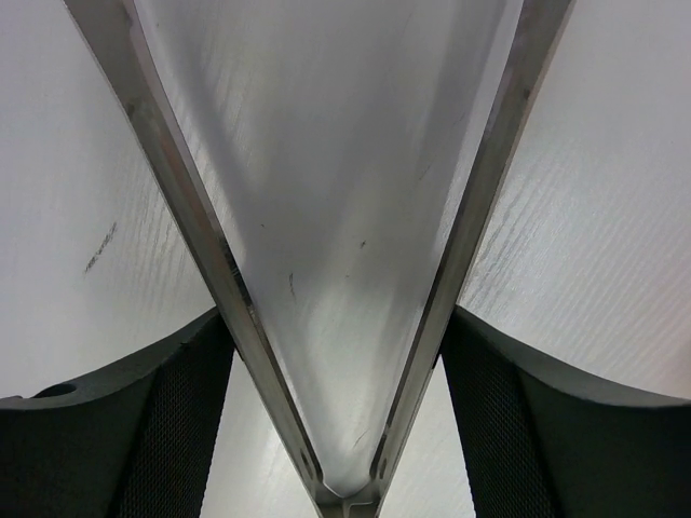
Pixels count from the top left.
In camera coordinates, the point at (263,463) has a depth of 19 cm.
In camera coordinates, the point at (68,53) has a depth of 11 cm.
In camera coordinates, the point at (637,183) has a depth of 13 cm.
In camera coordinates, the point at (166,179) has a depth of 13 cm.
In camera coordinates, the point at (408,164) has a depth of 13 cm.
In camera coordinates, the point at (141,179) has a depth of 13 cm.
In camera coordinates, the point at (299,364) has a depth of 16 cm.
